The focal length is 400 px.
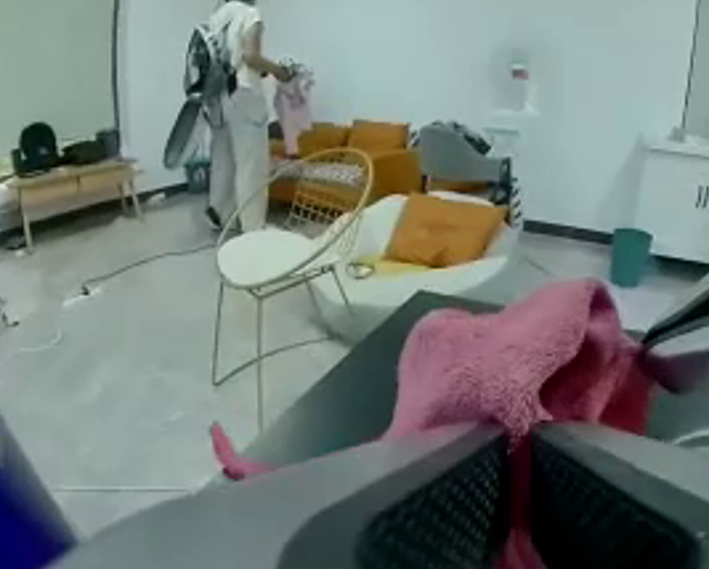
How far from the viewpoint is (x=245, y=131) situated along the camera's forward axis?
104.71 inches

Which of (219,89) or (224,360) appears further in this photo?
(219,89)

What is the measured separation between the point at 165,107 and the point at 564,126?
3617mm

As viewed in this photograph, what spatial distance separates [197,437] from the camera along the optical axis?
1.33 metres

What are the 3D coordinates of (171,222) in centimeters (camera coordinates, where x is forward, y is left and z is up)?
(335.3, 147.6, 45.4)

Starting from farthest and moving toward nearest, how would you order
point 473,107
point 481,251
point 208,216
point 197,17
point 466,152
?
point 197,17 > point 208,216 > point 473,107 > point 466,152 > point 481,251

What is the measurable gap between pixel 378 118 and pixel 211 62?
1363mm

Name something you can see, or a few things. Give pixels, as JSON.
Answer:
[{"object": "pink towel", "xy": [537, 357]}]

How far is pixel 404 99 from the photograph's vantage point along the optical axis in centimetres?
300.2

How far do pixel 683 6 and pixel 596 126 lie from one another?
1.03m

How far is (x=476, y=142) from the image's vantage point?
6.470 feet

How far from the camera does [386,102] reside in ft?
10.22

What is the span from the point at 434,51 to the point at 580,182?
4.887 ft

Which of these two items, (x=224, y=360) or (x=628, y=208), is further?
(x=628, y=208)

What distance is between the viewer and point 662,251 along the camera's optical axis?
182.5cm

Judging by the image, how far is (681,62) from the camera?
169.7 cm

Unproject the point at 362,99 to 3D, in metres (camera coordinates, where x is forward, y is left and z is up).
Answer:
(3.247, 0.007, 1.522)

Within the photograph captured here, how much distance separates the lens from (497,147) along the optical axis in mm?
2416
